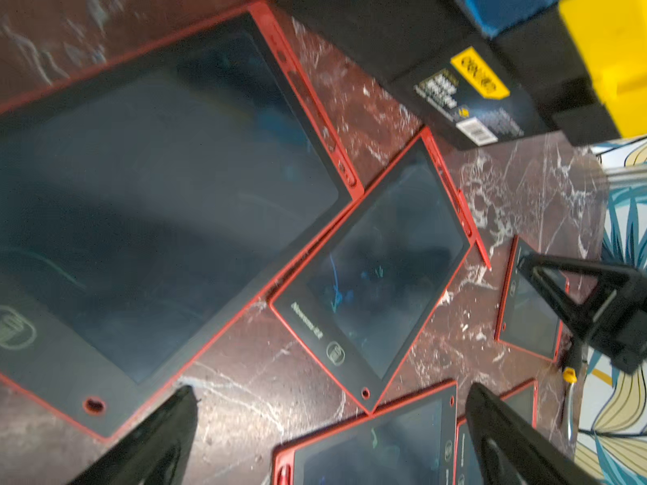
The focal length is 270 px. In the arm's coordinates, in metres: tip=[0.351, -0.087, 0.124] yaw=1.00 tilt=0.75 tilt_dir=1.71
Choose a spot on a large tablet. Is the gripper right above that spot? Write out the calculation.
Large tablet: pixel (141, 192)
Going straight down, the gripper lands at: (239, 321)
Error right in the picture: about -0.053 m
Error up in the picture: about 0.074 m
Picture right, in the arm's axes = (cos(yaw), sin(yaw)) = (cos(1.00), sin(1.00)) = (0.540, 0.841)
Picture up, in the arm's axes = (-sin(yaw), cos(yaw)) = (-0.841, 0.540)
Move = error right * picture right + error up * picture up = -0.053 * (0.540, 0.841) + 0.074 * (-0.841, 0.540) = (-0.091, -0.005) m
New position = tip + move = (0.351, -0.087) + (-0.091, -0.005) = (0.260, -0.092) m
Distance to move = sqrt((-0.091)^2 + (-0.005)^2) = 0.091 m
Lined up (within 0.02 m)? 0.091 >= 0.02, so no
